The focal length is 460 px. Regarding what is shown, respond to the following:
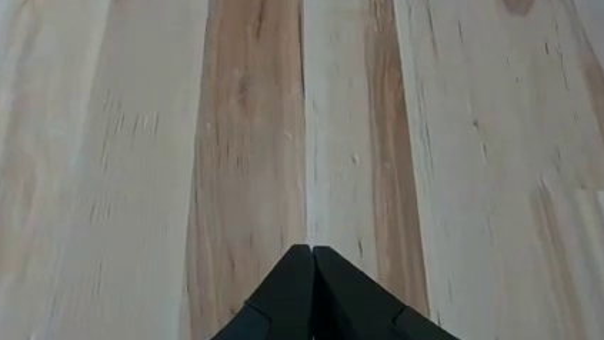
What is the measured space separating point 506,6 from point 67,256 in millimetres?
230

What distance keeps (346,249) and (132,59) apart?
119 millimetres

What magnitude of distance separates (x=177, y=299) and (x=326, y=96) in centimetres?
10.3

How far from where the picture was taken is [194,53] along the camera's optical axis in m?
0.20

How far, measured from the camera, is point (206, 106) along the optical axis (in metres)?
0.19

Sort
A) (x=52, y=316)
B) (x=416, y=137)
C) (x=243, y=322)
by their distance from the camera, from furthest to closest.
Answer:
(x=416, y=137), (x=52, y=316), (x=243, y=322)

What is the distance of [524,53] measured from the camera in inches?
8.94

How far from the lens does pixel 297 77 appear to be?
202 mm

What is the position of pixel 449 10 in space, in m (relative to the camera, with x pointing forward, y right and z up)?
(0.232, 0.071, 0.077)

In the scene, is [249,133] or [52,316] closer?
[52,316]

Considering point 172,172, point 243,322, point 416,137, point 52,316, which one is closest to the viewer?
point 243,322

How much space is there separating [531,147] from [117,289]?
0.578ft

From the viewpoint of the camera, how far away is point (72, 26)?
197 mm

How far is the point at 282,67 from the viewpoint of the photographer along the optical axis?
0.666 ft

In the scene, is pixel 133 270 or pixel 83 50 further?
pixel 83 50

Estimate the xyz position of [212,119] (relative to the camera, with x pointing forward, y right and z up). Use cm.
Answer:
(18.7, -3.7, 2.0)

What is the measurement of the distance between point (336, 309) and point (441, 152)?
133 mm

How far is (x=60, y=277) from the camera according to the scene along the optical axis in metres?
0.15

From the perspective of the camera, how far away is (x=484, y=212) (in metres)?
0.19

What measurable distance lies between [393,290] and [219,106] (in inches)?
3.91

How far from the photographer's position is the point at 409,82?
21.0 centimetres

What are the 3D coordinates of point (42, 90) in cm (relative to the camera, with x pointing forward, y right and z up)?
(18.2, -10.5, 3.2)

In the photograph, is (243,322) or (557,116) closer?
(243,322)
